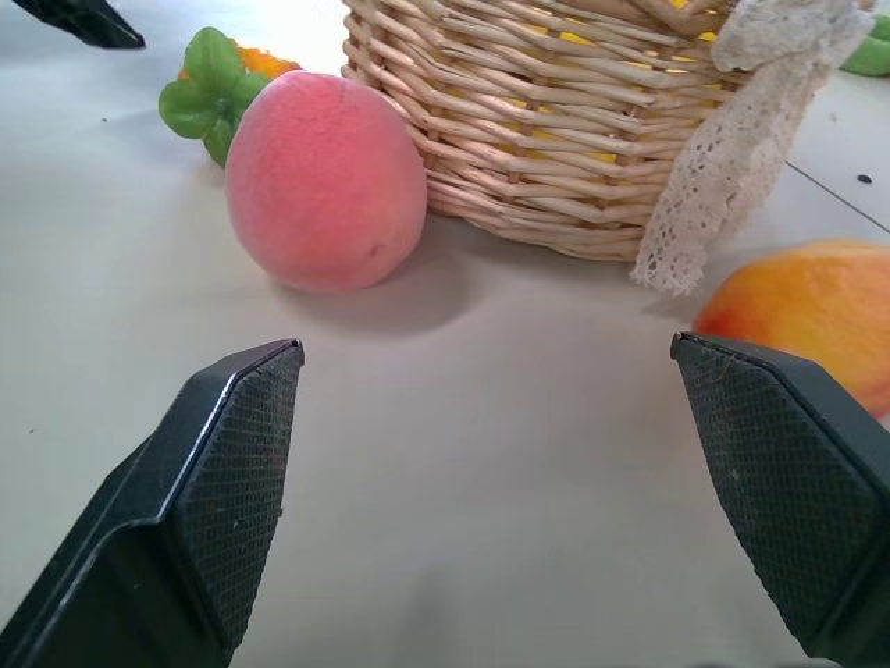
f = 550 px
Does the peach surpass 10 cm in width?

No

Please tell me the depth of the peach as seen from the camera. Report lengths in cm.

17 cm

